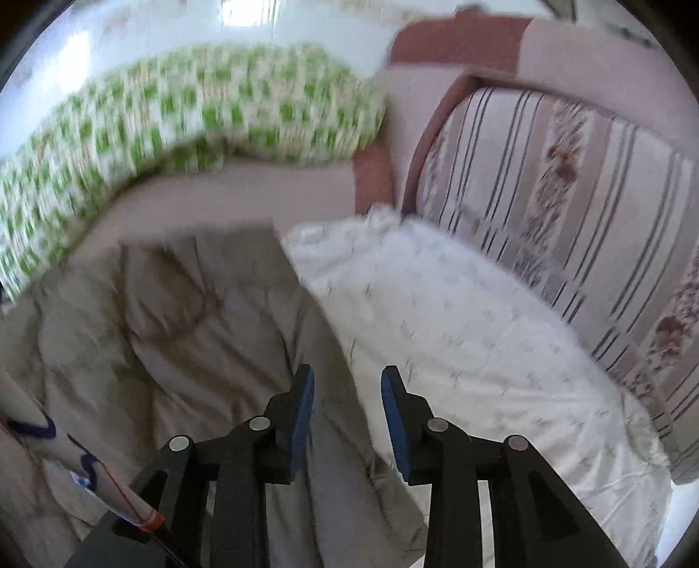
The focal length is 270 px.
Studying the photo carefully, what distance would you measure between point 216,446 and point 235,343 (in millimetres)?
84

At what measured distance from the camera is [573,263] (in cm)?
27.7

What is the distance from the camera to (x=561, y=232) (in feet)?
0.94

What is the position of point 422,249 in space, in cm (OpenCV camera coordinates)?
(11.5, -5.5, 41.5)

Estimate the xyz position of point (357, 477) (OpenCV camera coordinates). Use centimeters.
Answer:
(0.4, 8.8, 10.2)

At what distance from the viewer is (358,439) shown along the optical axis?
0.380 ft

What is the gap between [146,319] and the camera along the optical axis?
129 millimetres

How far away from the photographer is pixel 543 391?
222 millimetres

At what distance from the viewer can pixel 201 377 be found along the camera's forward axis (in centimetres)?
12.5

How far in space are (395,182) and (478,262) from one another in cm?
23.4

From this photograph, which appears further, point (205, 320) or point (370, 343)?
point (370, 343)

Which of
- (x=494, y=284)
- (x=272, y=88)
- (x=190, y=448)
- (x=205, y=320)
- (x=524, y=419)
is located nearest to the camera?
(x=190, y=448)

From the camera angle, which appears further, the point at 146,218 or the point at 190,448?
the point at 146,218

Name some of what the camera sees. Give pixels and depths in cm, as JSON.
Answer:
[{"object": "jacket", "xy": [174, 333], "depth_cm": 13.6}, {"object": "sheet", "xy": [460, 333], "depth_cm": 28.4}]

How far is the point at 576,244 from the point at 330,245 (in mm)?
364

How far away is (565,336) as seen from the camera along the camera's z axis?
0.911ft

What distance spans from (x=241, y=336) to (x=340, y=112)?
351 mm

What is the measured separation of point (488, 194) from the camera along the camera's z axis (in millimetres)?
378
